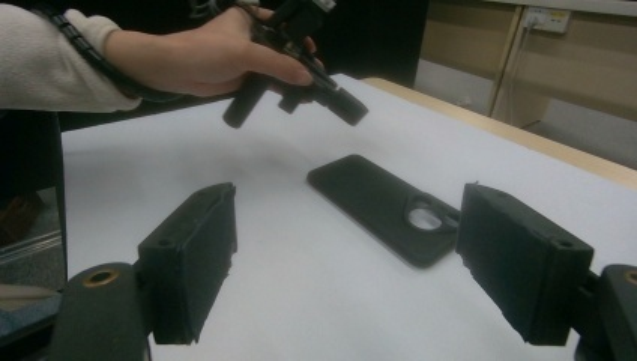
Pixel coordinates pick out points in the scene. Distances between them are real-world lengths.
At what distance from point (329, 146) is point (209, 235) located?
0.355 m

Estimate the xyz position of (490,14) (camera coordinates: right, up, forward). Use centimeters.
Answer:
(81.2, 78.5, 152.9)

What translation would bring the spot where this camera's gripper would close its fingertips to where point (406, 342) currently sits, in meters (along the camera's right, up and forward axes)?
(0.047, -0.096, 0.095)

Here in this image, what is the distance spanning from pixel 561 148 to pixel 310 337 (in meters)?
0.454

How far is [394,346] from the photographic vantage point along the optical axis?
205 mm

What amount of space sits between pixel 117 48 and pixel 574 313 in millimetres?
325

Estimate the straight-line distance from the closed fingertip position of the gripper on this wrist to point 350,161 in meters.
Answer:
0.271

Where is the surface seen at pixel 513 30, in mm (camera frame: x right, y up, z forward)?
(880, 678, 1465)

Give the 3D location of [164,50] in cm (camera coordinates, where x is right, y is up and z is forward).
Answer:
(-12.7, 10.8, 26.9)

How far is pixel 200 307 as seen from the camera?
0.239 feet

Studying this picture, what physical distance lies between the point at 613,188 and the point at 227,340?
15.95 inches

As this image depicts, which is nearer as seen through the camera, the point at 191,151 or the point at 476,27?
the point at 191,151

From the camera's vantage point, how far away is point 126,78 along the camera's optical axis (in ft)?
0.904

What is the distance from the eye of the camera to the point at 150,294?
65mm

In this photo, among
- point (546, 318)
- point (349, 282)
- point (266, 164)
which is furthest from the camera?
point (266, 164)

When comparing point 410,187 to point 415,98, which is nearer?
point 410,187

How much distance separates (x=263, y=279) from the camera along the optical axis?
9.88 inches

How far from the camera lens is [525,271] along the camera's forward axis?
7.2 centimetres

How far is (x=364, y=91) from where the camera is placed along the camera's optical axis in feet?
1.959

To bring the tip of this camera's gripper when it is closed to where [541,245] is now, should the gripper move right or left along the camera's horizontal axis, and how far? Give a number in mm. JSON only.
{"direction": "right", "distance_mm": 38}

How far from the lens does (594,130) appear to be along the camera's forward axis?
1872mm

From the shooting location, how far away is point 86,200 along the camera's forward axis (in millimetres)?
336

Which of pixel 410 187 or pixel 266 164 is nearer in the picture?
pixel 410 187

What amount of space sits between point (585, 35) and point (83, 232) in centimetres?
172.2

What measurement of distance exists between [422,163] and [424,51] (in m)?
1.750

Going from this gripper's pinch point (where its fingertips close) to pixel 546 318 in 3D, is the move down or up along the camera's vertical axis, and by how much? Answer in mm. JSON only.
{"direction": "down", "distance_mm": 23}

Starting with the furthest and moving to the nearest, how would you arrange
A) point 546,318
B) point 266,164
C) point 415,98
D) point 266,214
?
point 415,98 → point 266,164 → point 266,214 → point 546,318
